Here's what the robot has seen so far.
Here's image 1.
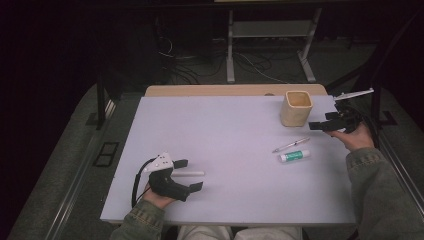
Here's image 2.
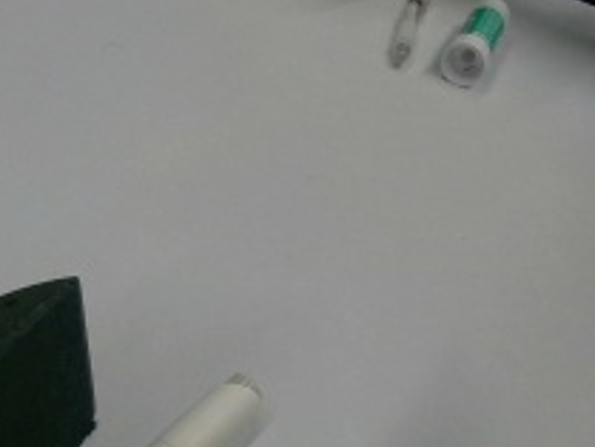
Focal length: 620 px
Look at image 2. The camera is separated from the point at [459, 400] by 18 cm.
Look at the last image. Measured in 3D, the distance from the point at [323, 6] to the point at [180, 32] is 11 cm.
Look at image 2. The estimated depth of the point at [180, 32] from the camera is 33 cm.
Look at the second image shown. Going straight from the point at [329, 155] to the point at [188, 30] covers 12 cm.
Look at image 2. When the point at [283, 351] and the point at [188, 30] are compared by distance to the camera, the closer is the point at [283, 351].
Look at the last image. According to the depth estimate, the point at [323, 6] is 40 cm from the camera.
